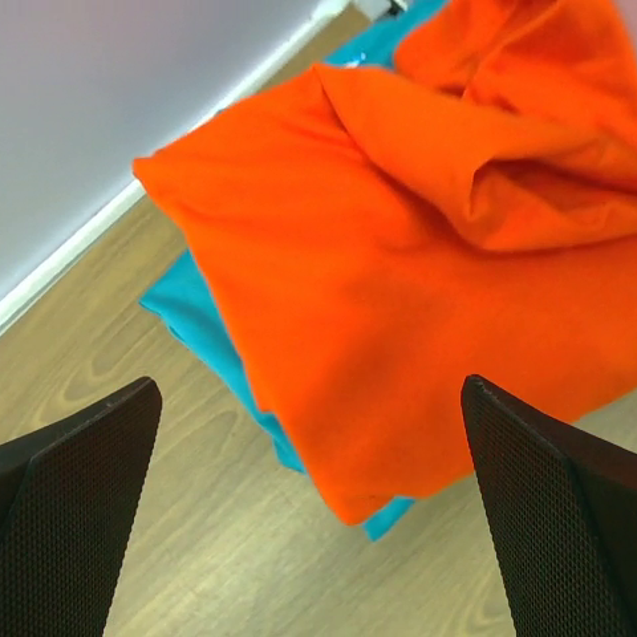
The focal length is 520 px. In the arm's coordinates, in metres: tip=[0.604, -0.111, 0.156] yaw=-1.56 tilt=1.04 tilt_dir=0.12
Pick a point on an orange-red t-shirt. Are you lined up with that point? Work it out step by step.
Orange-red t-shirt: at (431, 266)
Where the gripper would land if lowered vertically: (351, 395)
Error right in the image: about 0.038 m
Error up in the image: about 0.058 m
Image right, in the arm's axes = (cos(yaw), sin(yaw)) = (cos(-1.56), sin(-1.56)) = (0.011, -1.000)
Image up, in the arm's axes = (-sin(yaw), cos(yaw)) = (1.000, 0.011)
Move = error right * image right + error up * image up = 0.038 * (0.011, -1.000) + 0.058 * (1.000, 0.011) = (0.058, -0.037) m
Target = tip + move = (0.604, -0.111) + (0.058, -0.037) = (0.662, -0.148) m
Length of the move = sqrt(0.058^2 + (-0.037)^2) = 0.069 m
Lined up (within 0.02 m)? 0.069 >= 0.02, so no
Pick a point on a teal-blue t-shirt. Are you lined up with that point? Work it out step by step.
Teal-blue t-shirt: at (212, 345)
Where the gripper would land if lowered vertically: (351, 395)
Error right in the image: about -0.075 m
Error up in the image: about 0.027 m
Image right, in the arm's axes = (cos(yaw), sin(yaw)) = (cos(-1.56), sin(-1.56)) = (0.011, -1.000)
Image up, in the arm's axes = (-sin(yaw), cos(yaw)) = (1.000, 0.011)
Move = error right * image right + error up * image up = -0.075 * (0.011, -1.000) + 0.027 * (1.000, 0.011) = (0.026, 0.075) m
Target = tip + move = (0.604, -0.111) + (0.026, 0.075) = (0.630, -0.036) m
Length of the move = sqrt(0.026^2 + 0.075^2) = 0.079 m
Lined up (within 0.02 m)? 0.079 >= 0.02, so no
